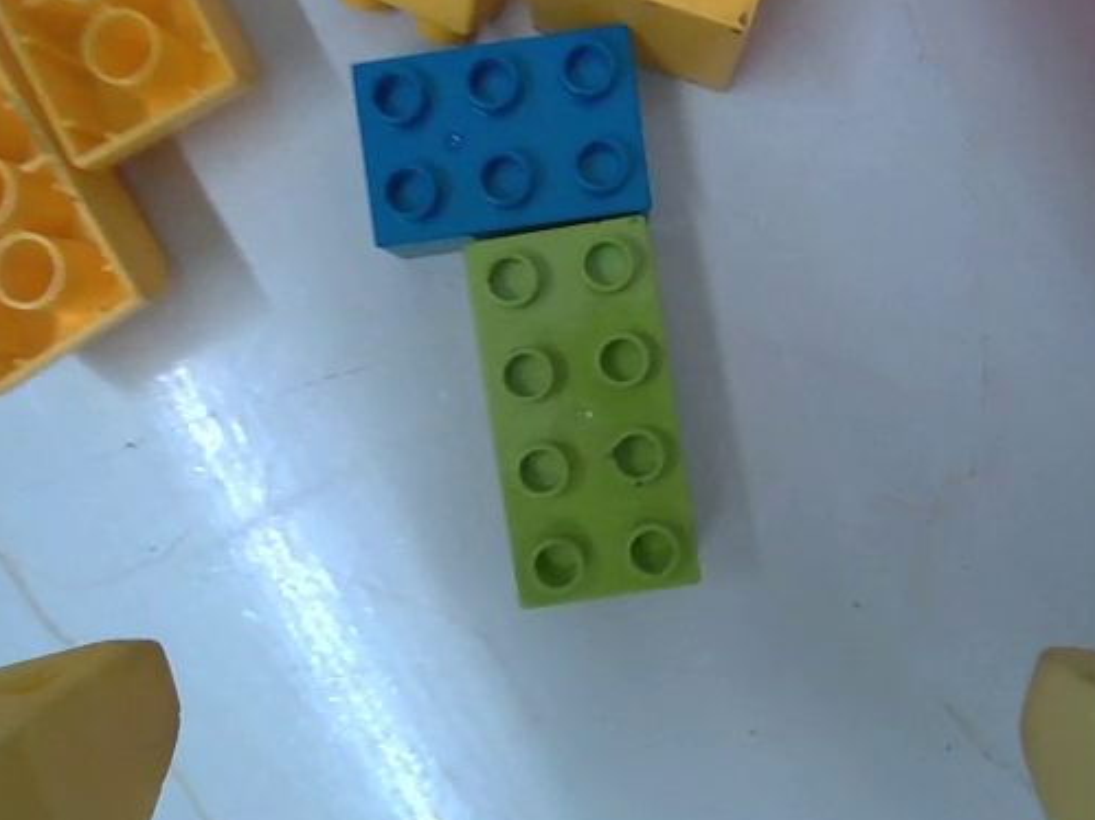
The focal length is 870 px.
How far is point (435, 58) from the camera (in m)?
0.145
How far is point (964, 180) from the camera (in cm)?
16.2
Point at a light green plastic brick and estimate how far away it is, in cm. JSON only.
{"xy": [565, 301], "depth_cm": 14.7}
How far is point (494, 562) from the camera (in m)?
0.166
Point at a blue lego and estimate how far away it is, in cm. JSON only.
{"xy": [492, 139], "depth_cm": 14.6}
